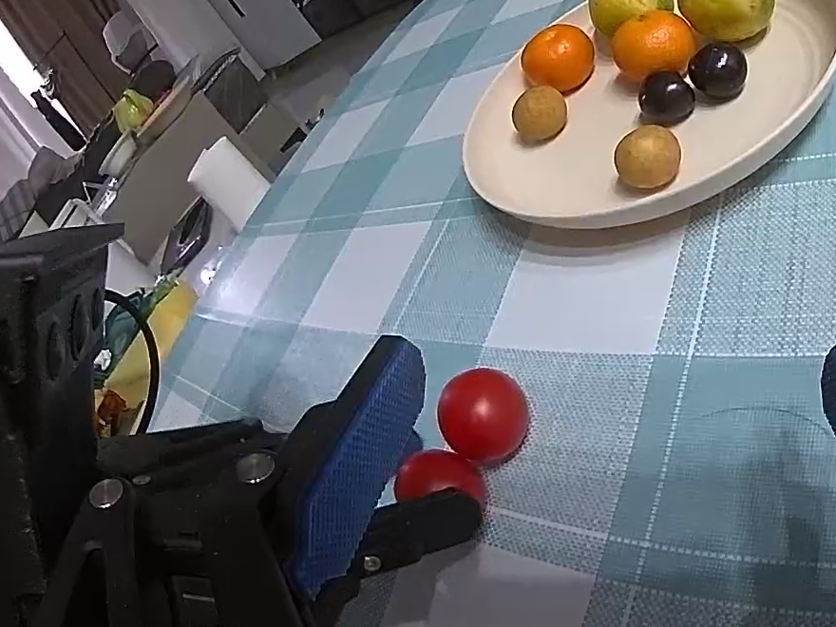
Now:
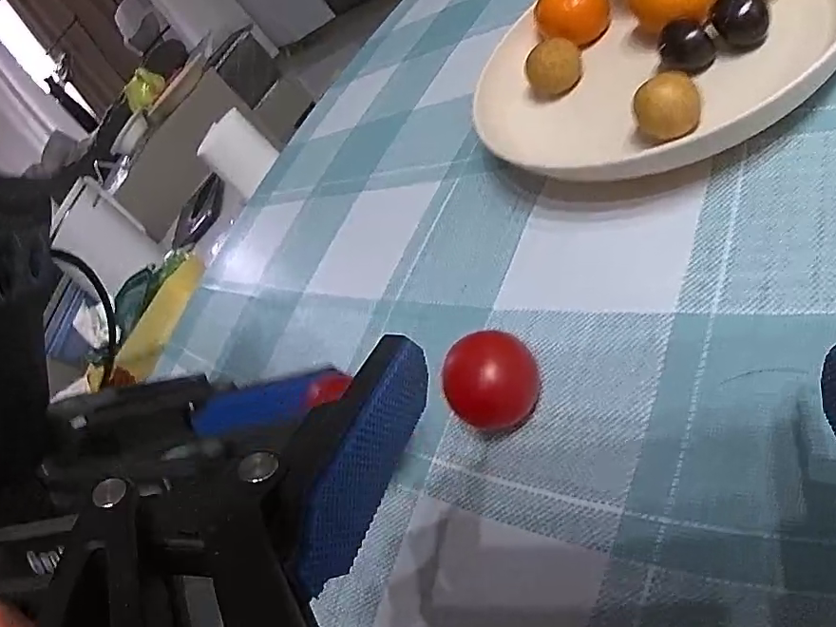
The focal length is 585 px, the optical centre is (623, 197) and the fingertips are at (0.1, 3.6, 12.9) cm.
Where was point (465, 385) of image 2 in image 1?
[459, 420]
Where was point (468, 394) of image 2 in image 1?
[463, 429]
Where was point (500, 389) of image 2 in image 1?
[492, 424]
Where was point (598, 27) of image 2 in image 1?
[583, 73]
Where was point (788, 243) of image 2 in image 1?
[760, 289]
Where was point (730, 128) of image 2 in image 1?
[707, 181]
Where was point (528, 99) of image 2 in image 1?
[516, 144]
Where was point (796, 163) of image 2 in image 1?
[769, 214]
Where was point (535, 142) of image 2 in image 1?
[522, 188]
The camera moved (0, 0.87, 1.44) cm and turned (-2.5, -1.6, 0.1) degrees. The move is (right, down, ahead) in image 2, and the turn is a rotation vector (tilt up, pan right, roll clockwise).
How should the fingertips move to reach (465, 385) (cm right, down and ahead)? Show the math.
Match in image 1: (459, 420)
Lens distortion: too large to triangulate
Estimated depth ≈ 17.0 cm
Right of the camera ≈ -4.9 cm
Down from the camera ≈ 5.8 cm
From the fingertips = (right, down, depth) − fingertips = (-4.9, 5.8, 17.0) − (0.1, 3.6, 12.9) = (-5.0, 2.2, 4.1) cm
Between the fingers? no
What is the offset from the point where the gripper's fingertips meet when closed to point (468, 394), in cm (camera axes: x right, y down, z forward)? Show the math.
Match in image 1: (463, 429)
Lens distortion: too large to triangulate
Estimated depth ≈ 16.9 cm
Right of the camera ≈ -4.8 cm
Down from the camera ≈ 6.1 cm
From the fingertips = (right, down, depth) − fingertips = (-4.8, 6.1, 16.9) − (0.1, 3.6, 12.9) = (-4.9, 2.5, 4.0) cm
Between the fingers? no
